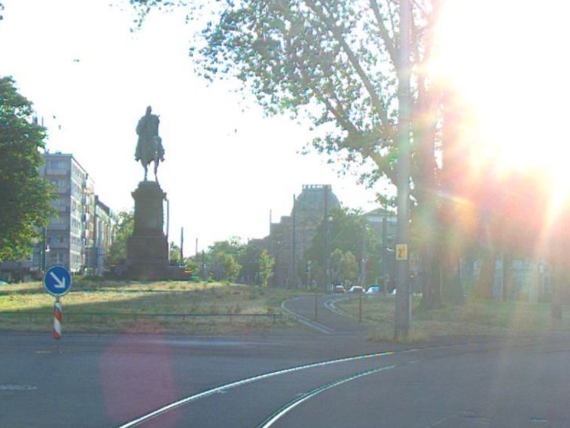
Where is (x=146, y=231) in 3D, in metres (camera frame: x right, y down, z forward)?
(-8.65, 1.03, 78.44)

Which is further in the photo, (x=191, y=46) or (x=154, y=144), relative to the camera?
(x=154, y=144)

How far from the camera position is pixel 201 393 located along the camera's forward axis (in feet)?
57.8

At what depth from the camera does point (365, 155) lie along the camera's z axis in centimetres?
4646

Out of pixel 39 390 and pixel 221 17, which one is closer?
pixel 39 390

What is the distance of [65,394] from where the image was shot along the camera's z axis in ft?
54.5

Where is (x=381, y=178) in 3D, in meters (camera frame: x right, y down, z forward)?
(4.46, -1.54, 57.58)

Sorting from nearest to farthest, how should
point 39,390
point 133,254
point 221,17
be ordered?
point 39,390 < point 221,17 < point 133,254

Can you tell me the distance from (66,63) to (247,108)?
16.1 metres

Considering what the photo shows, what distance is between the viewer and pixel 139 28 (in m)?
45.2

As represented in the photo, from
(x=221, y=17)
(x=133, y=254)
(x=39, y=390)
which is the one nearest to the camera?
(x=39, y=390)

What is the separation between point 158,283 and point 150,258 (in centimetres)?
499

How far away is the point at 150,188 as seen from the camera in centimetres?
7878

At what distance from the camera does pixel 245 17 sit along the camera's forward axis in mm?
40850

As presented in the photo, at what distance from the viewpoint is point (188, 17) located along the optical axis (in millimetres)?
43107

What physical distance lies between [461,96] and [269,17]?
22535 mm

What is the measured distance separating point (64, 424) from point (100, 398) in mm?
3073

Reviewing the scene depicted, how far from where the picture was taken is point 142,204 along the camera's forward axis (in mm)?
78448

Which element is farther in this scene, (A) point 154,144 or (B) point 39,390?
(A) point 154,144

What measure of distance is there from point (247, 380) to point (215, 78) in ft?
79.0

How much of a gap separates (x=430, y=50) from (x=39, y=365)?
37449mm

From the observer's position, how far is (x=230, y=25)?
132 ft

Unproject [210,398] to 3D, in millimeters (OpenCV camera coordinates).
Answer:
(-1009, 2385, 16908)
